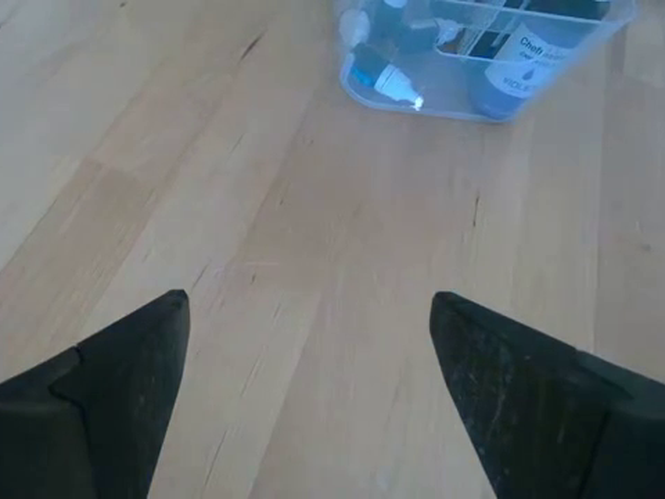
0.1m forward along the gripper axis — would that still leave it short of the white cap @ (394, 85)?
yep
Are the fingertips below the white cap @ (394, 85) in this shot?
yep
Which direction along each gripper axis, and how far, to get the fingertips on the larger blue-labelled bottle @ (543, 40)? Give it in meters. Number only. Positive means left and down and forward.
(-0.13, -0.08, 0.15)
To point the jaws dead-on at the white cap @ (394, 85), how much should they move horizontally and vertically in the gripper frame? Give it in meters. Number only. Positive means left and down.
(-0.06, -0.05)
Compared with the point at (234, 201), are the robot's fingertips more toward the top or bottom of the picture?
bottom
